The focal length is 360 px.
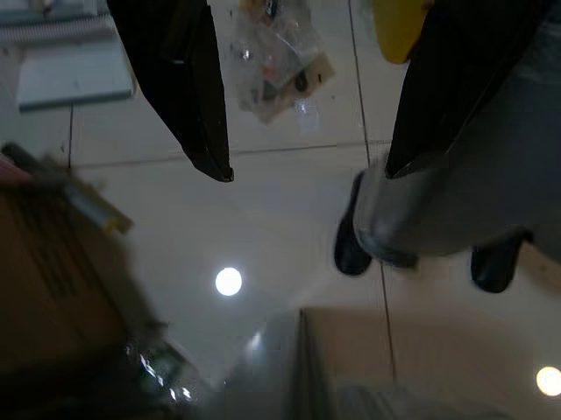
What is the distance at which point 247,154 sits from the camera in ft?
2.16

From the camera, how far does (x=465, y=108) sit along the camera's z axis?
0.252 ft

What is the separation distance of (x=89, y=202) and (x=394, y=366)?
595 mm

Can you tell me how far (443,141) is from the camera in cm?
8.6

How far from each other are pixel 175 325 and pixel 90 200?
10.57 inches

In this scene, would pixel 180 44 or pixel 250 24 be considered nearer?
pixel 180 44

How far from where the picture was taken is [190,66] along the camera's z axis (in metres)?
0.07

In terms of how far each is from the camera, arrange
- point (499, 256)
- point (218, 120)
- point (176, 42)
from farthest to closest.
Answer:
point (499, 256), point (218, 120), point (176, 42)

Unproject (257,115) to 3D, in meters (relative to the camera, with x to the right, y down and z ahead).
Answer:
(-0.043, -0.167, 0.650)

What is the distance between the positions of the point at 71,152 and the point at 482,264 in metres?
0.77

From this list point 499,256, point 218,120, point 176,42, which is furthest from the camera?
point 499,256

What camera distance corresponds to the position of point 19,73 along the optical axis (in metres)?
0.71

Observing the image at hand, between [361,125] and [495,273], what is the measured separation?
34.2cm

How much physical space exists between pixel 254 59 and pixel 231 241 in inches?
13.11

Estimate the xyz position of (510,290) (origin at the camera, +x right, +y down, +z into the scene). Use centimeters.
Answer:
(39.9, 14.6, 61.4)

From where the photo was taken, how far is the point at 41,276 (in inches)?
18.94

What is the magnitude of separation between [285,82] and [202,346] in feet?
1.64

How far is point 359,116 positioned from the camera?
0.66m

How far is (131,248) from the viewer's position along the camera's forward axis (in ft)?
2.14

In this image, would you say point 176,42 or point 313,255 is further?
point 313,255

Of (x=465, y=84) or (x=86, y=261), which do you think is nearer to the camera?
(x=465, y=84)

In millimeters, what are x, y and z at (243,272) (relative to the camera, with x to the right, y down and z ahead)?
(-67, 120, 638)

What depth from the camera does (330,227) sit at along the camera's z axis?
2.107 ft
